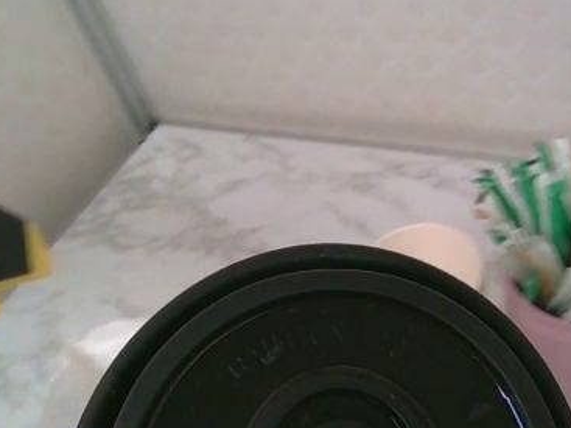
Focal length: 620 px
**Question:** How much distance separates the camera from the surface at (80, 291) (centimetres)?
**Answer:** 79.3 cm

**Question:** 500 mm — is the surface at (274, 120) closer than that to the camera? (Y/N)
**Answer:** N

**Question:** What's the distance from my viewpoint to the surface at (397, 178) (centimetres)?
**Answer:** 78.5 cm

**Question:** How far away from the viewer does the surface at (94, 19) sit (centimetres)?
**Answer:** 94.2 cm

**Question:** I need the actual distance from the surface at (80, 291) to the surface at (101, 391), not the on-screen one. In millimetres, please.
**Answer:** 741 mm

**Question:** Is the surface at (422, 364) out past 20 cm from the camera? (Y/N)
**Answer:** N

